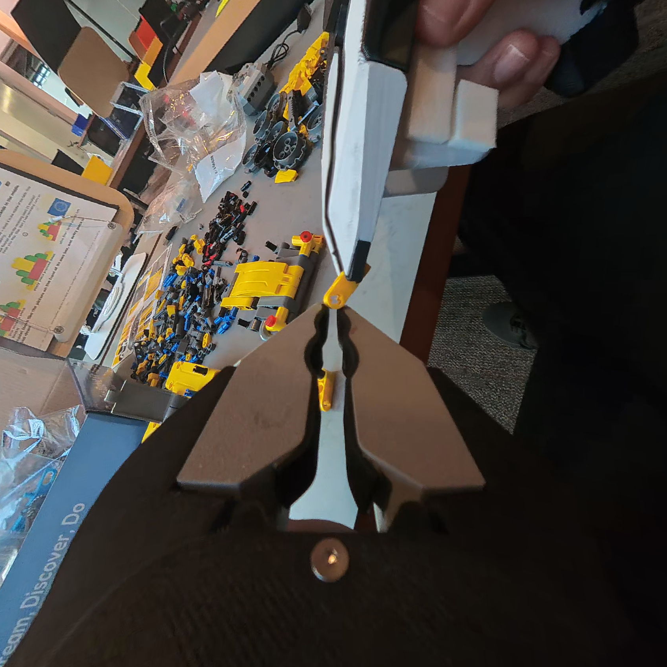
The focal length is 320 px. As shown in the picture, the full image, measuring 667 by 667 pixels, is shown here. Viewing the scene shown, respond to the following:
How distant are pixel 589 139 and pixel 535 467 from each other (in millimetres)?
278

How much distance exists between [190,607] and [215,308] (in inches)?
12.12

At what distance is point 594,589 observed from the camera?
49 mm

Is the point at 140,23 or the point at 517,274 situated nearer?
the point at 517,274

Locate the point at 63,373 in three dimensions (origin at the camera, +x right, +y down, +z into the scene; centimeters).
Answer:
(-38.1, 5.7, 44.8)

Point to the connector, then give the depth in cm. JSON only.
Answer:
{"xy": [339, 291], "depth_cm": 12.6}

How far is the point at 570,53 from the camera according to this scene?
136mm

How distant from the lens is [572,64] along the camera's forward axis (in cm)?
13.8

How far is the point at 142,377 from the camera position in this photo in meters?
0.378

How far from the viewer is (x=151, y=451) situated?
70 millimetres

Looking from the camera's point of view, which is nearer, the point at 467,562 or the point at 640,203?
the point at 467,562

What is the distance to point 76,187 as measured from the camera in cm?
55.2

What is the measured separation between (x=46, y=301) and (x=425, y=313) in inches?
23.54

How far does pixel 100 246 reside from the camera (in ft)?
1.736

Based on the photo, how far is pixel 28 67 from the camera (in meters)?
4.964

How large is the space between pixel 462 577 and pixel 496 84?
17.4cm

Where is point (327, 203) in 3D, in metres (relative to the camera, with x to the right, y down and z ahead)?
(-0.002, -0.053, 0.132)
